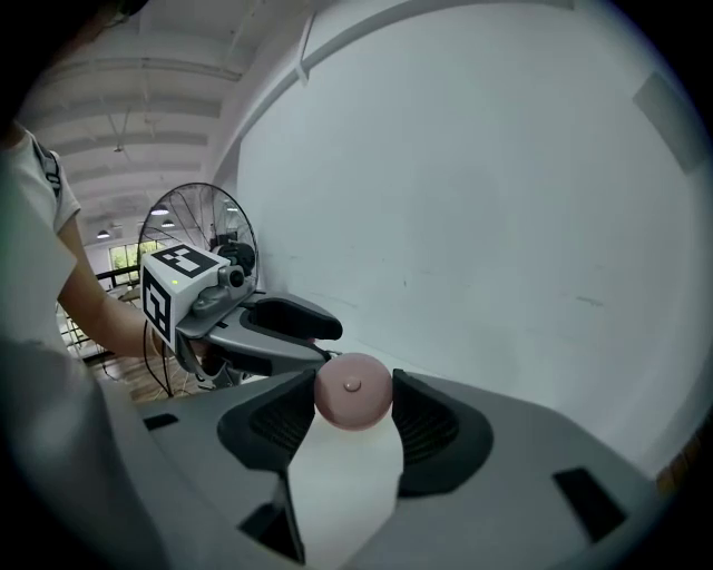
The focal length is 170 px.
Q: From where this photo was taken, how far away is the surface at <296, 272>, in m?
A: Roughly 0.758 meters
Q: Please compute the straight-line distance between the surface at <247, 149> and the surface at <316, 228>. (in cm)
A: Roughly 114.2 centimeters
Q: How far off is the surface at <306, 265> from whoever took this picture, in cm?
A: Roughly 70.2 centimeters
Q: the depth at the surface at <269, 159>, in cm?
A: Roughly 76.6 centimeters
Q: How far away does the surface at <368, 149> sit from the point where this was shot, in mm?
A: Roughly 426 millimeters
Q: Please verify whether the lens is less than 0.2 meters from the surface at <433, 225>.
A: No
